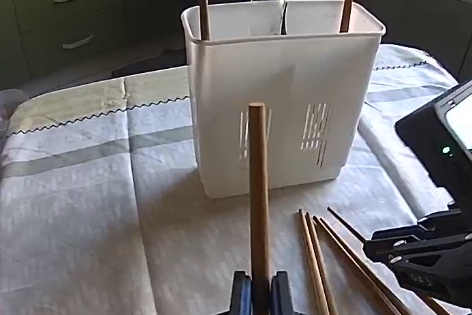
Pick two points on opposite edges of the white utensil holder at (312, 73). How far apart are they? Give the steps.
Actual span: about 13.8 cm
Edge pixels: (190, 103), (367, 86)
Span in the image = sqrt((367 - 190)^2 + (103 - 86)^2) = 178 px
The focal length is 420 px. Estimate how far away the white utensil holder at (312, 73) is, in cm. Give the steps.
Distance = focal length * actual span / span in the image = 420 * 13.8 / 178 = 32.6 cm
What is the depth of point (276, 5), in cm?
31.1
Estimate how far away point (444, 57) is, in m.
0.99
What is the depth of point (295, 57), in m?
0.28
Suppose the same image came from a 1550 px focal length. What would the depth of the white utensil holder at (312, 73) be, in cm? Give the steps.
Distance = focal length * actual span / span in the image = 1550 * 13.8 / 178 = 120.2 cm
